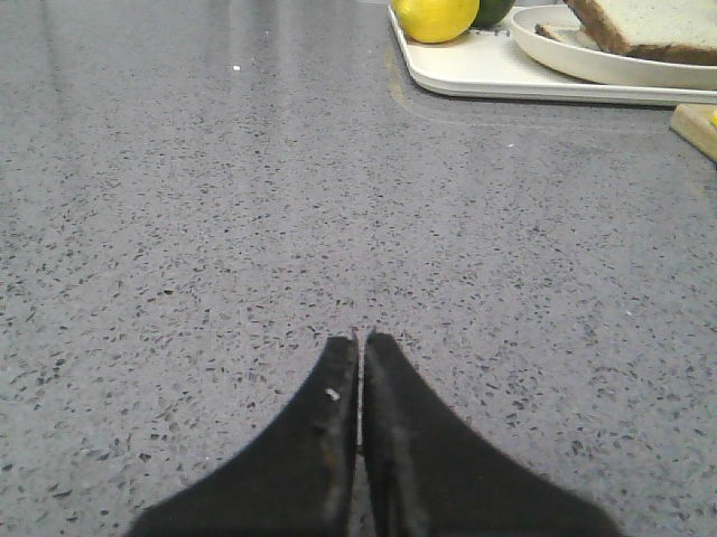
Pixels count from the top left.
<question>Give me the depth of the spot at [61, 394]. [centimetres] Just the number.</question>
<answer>16.2</answer>
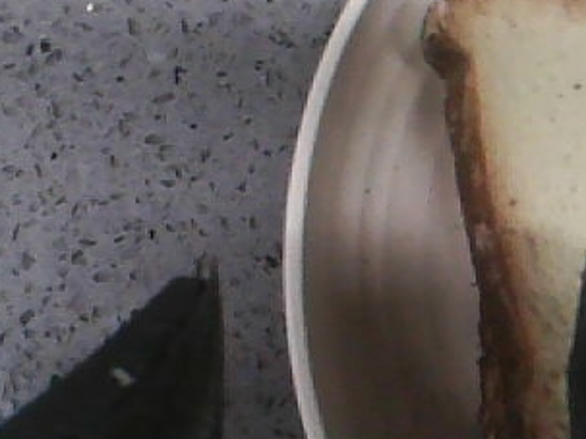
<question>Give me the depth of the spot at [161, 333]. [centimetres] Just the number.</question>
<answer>10.1</answer>
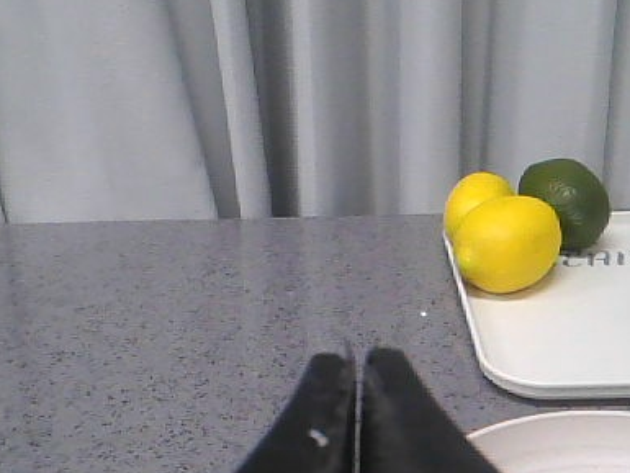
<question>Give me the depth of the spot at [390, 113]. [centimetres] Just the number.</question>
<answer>74.0</answer>
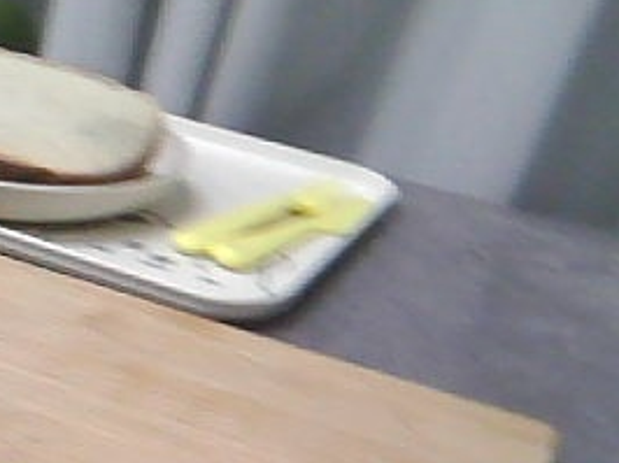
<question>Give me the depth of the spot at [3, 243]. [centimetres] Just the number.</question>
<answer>50.6</answer>
